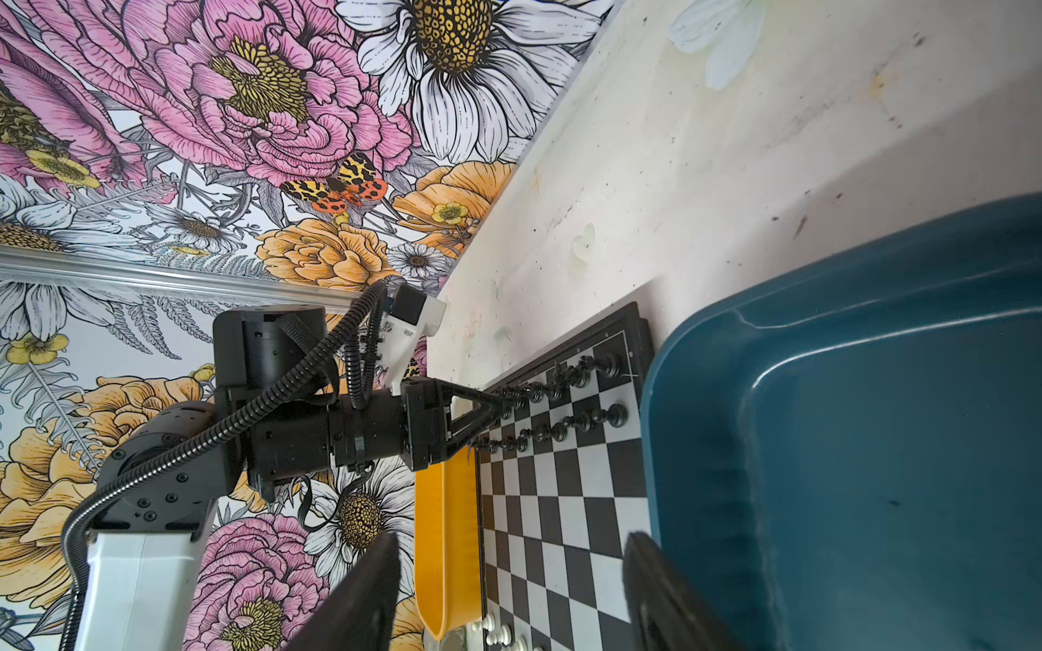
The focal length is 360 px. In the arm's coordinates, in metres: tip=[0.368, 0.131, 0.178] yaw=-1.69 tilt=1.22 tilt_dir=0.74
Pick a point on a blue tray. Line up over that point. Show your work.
Blue tray: pixel (845, 451)
Spot straight below the gripper: (829, 496)
Error right in the picture ~ 0.008 m
Error up in the picture ~ 0.019 m
Picture right, in the arm's axes = (cos(yaw), sin(yaw)) = (cos(-1.69), sin(-1.69)) = (-0.119, -0.993)
Picture up, in the arm's axes = (-sin(yaw), cos(yaw)) = (0.993, -0.119)
Move = error right * picture right + error up * picture up = 0.008 * (-0.119, -0.993) + 0.019 * (0.993, -0.119) = (0.018, -0.010) m
Target = tip + move = (0.368, 0.131) + (0.018, -0.010) = (0.386, 0.121) m
Distance to move = sqrt(0.018**2 + (-0.010)**2) = 0.021 m
Lined up before the move (within 0.02 m)? 0.021 >= 0.02, so no
